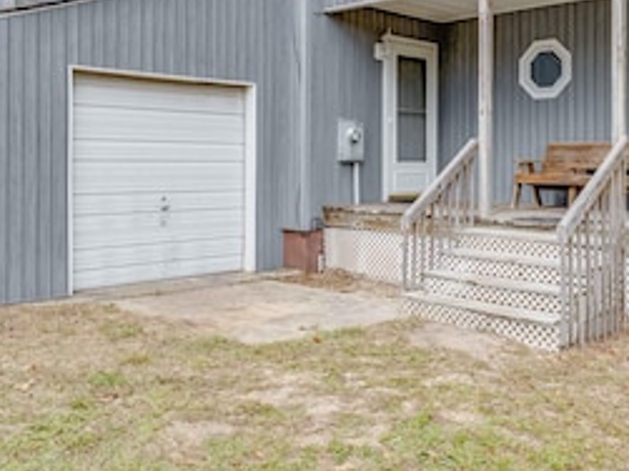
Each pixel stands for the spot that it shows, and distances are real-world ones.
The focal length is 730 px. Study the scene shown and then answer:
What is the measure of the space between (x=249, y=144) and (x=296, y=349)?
3307mm

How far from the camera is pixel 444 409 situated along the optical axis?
3743 millimetres

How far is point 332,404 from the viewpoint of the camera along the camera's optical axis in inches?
152

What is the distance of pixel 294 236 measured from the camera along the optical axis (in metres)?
7.86

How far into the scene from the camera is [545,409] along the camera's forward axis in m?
3.75

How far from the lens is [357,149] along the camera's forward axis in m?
7.96

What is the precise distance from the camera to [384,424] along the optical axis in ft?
11.7

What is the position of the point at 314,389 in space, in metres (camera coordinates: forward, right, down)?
(4.10, 0.02, 0.82)

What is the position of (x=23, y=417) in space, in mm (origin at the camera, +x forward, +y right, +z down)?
(3748, -1375, 849)

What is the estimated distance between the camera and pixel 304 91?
762 centimetres

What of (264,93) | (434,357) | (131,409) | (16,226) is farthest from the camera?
(264,93)

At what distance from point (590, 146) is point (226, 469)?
5699 millimetres

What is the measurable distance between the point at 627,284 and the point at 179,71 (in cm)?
444

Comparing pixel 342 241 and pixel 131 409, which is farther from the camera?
pixel 342 241

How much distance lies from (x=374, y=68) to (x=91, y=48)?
3.18 meters

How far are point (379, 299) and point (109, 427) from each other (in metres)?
3.32

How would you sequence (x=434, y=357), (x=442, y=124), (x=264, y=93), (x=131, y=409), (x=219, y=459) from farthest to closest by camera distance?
1. (x=442, y=124)
2. (x=264, y=93)
3. (x=434, y=357)
4. (x=131, y=409)
5. (x=219, y=459)

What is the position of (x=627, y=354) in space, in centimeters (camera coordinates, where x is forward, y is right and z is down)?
(480, 209, 78)

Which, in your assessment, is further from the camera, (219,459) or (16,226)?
(16,226)

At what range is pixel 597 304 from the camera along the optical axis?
5.16 meters

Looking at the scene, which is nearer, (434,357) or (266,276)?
(434,357)

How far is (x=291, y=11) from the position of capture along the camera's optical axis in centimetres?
767

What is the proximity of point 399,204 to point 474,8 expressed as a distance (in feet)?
7.90
